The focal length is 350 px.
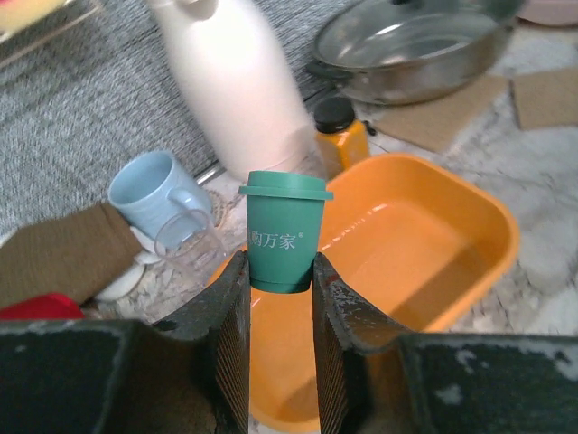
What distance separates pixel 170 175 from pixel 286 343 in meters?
0.22

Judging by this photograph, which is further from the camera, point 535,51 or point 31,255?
point 535,51

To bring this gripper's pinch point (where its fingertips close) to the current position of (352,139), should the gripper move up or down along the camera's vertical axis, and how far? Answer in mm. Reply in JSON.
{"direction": "up", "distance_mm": 97}

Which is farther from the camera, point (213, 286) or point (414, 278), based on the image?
point (414, 278)

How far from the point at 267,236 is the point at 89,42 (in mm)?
426

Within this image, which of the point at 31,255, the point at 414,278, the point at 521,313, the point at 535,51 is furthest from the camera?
the point at 535,51

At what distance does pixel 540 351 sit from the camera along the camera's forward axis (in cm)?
3.2

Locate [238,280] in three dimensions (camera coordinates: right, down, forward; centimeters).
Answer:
(-1.5, 1.9, 10.9)

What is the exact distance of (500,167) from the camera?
1.219ft

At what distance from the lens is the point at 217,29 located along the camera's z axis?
13.20 inches

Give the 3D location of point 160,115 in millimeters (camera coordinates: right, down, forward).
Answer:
(-184, -147, 504)

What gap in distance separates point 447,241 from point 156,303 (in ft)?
1.05

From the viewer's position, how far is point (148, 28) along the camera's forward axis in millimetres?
441

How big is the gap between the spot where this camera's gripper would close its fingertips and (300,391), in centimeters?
18.9

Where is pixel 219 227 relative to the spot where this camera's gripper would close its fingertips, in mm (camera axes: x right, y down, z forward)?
(-81, -6, 297)

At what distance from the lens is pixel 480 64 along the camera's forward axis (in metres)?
0.41

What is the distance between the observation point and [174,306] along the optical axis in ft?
1.29

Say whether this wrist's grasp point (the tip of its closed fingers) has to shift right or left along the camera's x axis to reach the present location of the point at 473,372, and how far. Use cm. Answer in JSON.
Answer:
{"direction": "right", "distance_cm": 2.3}

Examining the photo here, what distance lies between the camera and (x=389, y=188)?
365 mm

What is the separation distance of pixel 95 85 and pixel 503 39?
49.1cm

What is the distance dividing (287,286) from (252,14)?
324mm

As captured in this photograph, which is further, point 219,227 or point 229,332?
point 219,227

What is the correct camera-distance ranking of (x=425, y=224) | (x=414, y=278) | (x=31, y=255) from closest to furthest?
(x=414, y=278)
(x=425, y=224)
(x=31, y=255)

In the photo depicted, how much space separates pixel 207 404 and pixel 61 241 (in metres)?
0.40

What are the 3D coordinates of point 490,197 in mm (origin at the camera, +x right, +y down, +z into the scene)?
(159, -16, 276)

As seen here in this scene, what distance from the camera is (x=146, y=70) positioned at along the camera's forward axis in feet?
1.52

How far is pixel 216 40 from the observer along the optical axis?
0.34 metres
